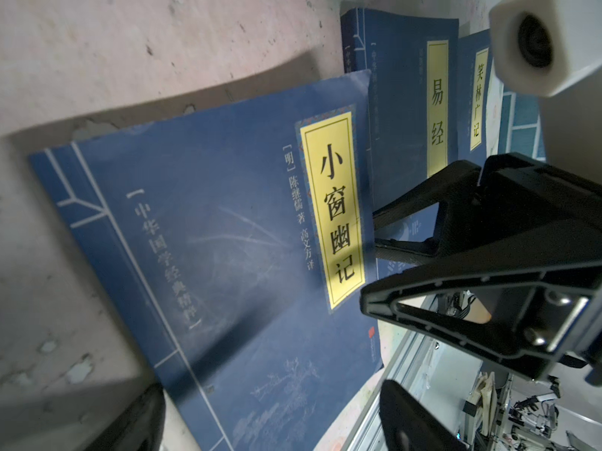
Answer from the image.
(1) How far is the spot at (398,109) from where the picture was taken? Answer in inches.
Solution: 7.2
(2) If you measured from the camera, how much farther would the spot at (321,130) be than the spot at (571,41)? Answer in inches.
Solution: 1.3
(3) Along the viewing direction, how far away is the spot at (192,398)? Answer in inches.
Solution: 3.4
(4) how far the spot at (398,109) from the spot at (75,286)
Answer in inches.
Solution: 7.6
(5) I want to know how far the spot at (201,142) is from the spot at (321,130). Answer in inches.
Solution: 2.1
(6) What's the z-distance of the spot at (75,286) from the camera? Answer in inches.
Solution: 2.6
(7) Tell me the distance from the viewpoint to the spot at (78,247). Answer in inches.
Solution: 2.6
